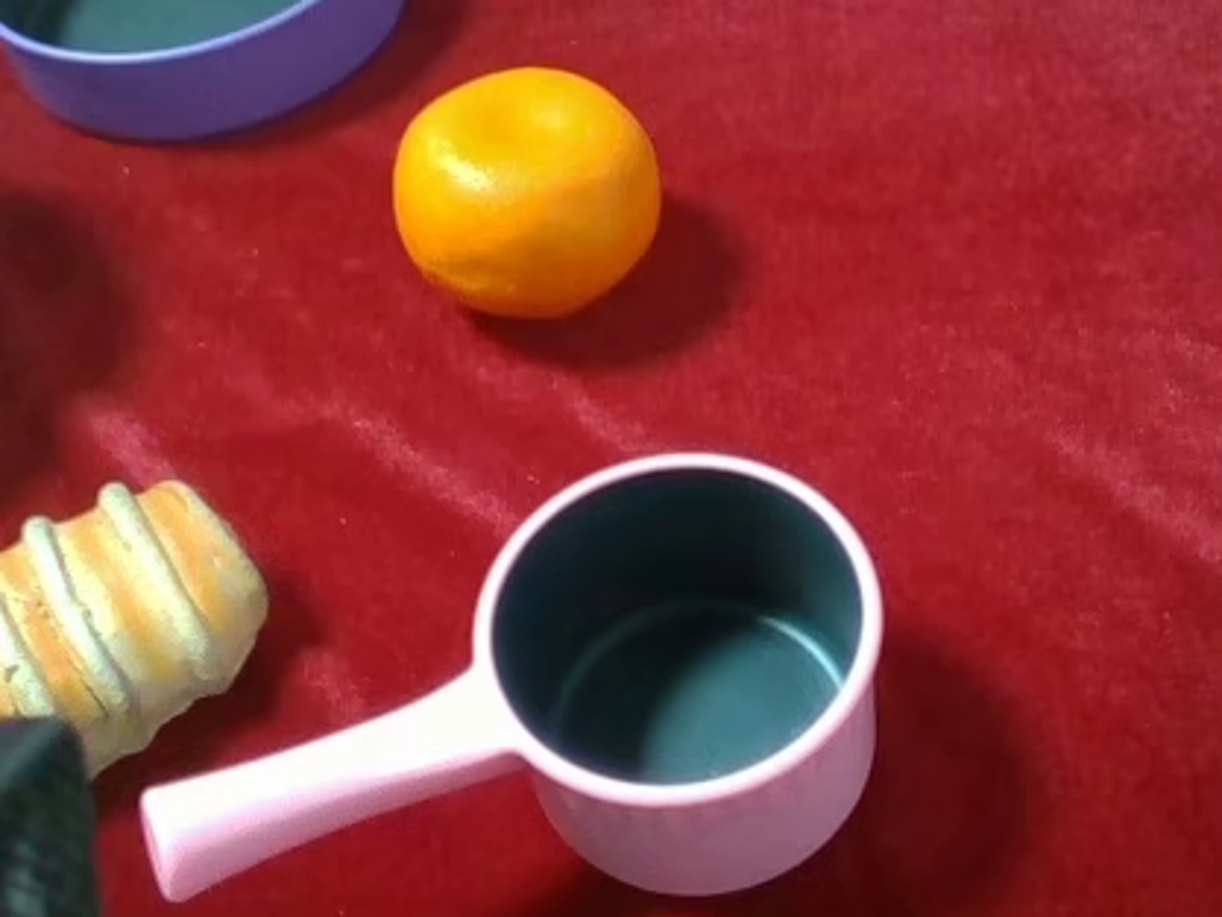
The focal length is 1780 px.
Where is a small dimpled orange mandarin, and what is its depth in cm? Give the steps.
Location: (528, 183)
Edge pixels: (394, 193), (660, 193)
Span in pixels = 660 − 394 = 266 px
Real span ≈ 7.3 cm
Distance = focal length × real span / span in pixels = 1780 × 7.3 / 266 = 48.8 cm
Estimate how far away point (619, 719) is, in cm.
41.9
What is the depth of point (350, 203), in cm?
55.1
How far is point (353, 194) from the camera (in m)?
0.55
